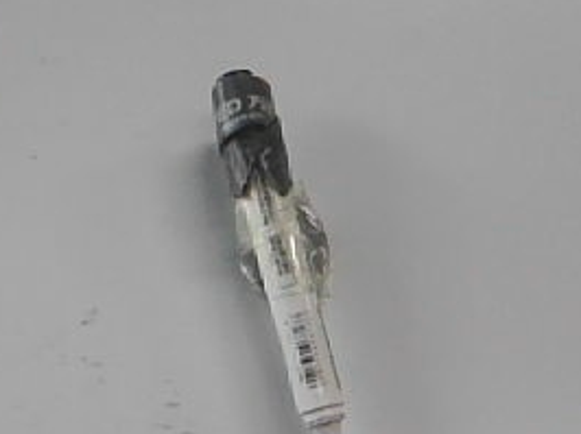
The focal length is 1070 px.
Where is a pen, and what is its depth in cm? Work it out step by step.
Location: (282, 243)
Edge pixels: (218, 81), (345, 411)
Apparent size = √((345 − 218)² + (411 − 81)²) = 354 px
Physical size ≈ 11.2 cm
Distance from the camera = focal length × physical size ÷ apparent size = 1070 × 11.2 ÷ 354 = 33.9 cm
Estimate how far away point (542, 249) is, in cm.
35.6
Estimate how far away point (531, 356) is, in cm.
34.9
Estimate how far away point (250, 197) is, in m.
0.337
